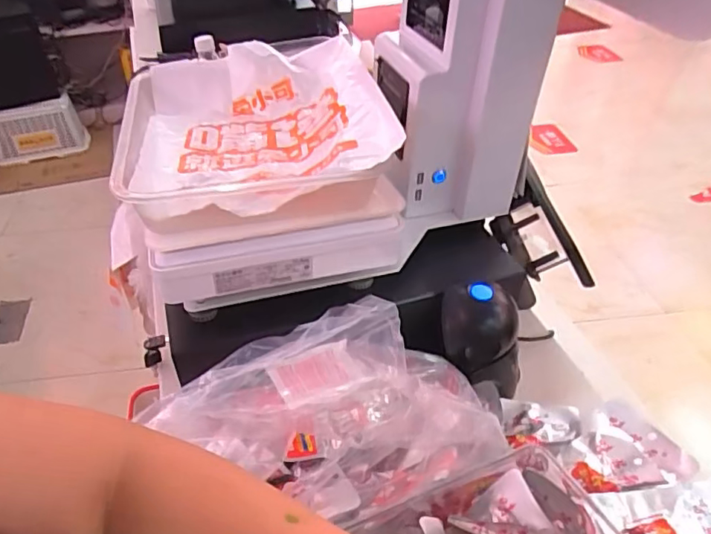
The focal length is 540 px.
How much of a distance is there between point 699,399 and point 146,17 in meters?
2.06

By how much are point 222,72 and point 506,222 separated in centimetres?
43.2

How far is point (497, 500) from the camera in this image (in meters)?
0.40

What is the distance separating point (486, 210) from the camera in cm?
66.9

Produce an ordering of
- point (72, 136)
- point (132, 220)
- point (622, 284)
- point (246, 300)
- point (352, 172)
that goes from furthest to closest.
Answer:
point (72, 136)
point (622, 284)
point (132, 220)
point (246, 300)
point (352, 172)

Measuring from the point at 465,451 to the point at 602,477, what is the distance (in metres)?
0.14

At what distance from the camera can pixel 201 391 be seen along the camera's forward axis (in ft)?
1.25

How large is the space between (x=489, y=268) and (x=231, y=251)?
29.2 cm

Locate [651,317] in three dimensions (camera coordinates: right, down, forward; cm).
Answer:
(84.4, 14.8, 163.1)

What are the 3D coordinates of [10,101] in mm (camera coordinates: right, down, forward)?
(-1601, -769, 2399)

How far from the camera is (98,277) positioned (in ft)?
5.91

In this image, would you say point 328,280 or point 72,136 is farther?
point 72,136

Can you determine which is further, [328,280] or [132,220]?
[132,220]

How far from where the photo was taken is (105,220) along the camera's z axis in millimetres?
2000

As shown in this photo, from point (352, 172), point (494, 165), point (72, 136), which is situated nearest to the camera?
point (352, 172)

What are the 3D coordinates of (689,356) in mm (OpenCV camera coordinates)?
(909, 247, 1558)

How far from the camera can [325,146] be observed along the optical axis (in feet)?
1.91

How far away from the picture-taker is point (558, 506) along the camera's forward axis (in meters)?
0.41

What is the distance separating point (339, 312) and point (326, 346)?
1.79 inches

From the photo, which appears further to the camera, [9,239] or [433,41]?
[9,239]

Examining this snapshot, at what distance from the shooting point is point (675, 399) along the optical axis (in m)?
1.49

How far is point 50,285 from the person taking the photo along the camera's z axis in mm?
1796

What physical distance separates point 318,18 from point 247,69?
85.8 centimetres
